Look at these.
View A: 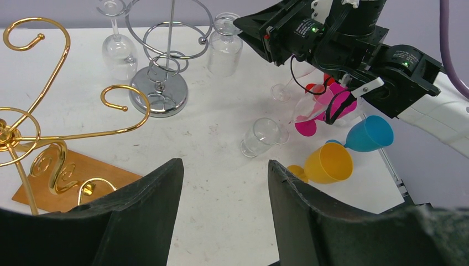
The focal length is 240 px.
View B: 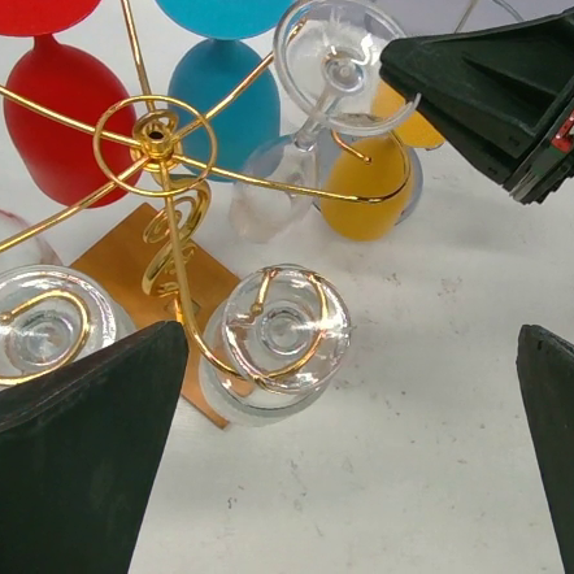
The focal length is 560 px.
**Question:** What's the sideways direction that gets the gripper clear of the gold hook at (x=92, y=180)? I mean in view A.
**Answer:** right

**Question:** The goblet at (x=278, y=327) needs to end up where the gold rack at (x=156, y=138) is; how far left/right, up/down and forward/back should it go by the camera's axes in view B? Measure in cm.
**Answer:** left by 6.4 centimeters, then up by 8.9 centimeters, then forward by 3.1 centimeters

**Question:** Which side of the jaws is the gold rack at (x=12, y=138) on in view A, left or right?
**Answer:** left

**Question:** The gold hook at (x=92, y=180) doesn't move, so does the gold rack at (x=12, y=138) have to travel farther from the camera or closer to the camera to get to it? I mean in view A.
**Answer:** farther

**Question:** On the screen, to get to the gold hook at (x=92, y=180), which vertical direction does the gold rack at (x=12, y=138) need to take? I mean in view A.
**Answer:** down

